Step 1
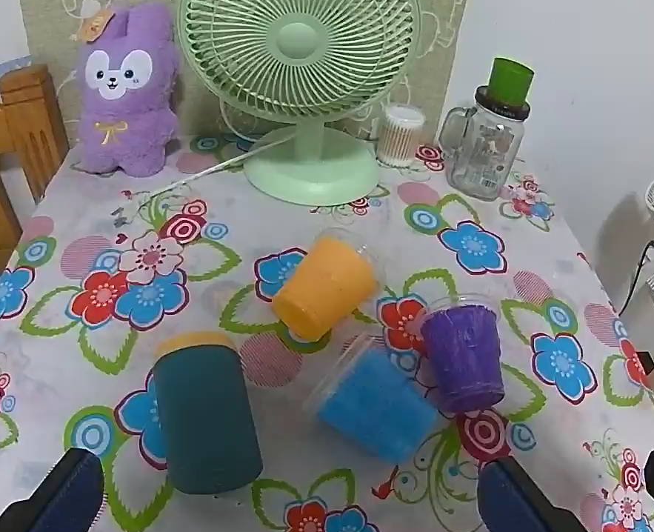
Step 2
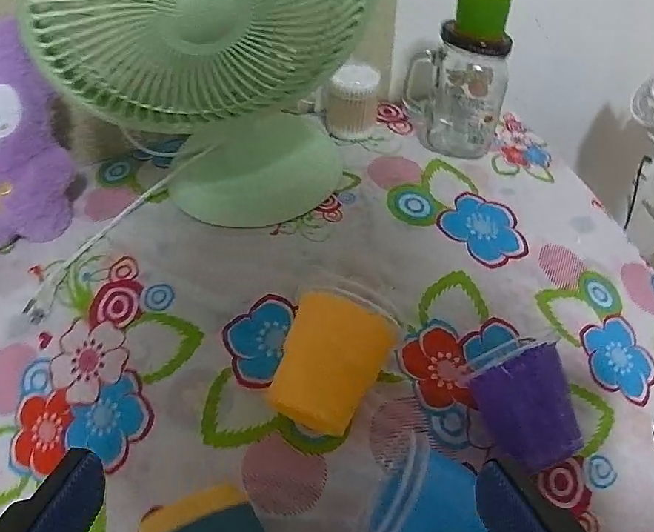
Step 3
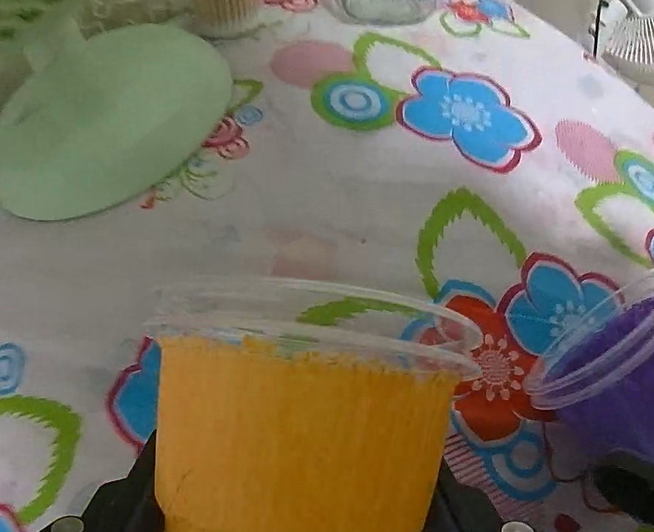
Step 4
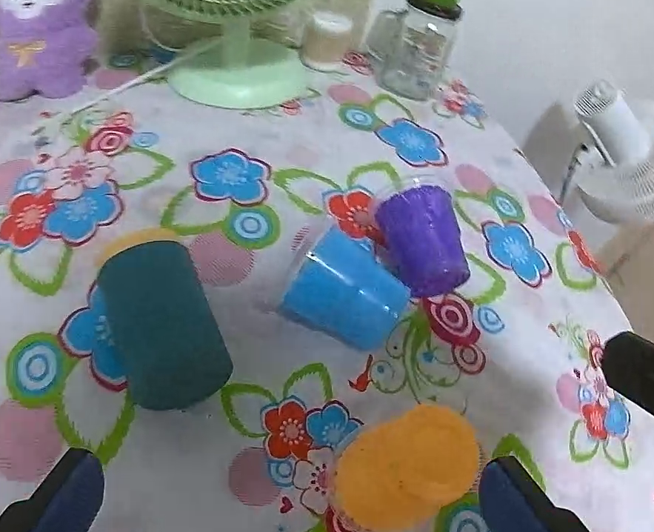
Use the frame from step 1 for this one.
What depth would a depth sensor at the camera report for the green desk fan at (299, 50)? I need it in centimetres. Approx. 36.8 cm
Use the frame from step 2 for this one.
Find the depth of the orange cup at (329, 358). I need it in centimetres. Approx. 26.2 cm
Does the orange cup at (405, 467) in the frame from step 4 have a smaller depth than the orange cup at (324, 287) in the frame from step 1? Yes
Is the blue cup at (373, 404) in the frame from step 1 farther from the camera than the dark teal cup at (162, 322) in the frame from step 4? Yes
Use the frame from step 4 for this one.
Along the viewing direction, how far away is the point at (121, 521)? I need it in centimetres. Approx. 22.0 cm
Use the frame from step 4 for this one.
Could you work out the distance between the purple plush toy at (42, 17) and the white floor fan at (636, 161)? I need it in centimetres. Approx. 96.4 cm
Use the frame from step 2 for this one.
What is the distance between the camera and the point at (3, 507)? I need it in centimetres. Approx. 23.2 cm
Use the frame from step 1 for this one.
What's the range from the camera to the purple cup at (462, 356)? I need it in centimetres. Approx. 34.0 cm
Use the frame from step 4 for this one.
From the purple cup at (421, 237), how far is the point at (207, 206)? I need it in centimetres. Approx. 18.4 cm
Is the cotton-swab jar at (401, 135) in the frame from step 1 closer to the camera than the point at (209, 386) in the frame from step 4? No
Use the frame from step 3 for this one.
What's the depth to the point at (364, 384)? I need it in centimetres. Approx. 7.2 cm
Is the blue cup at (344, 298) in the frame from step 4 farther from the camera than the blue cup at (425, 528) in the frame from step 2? Yes
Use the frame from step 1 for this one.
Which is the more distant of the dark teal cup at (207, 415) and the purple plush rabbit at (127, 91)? The purple plush rabbit
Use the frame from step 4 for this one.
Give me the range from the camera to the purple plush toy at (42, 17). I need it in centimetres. Approx. 38.2 cm
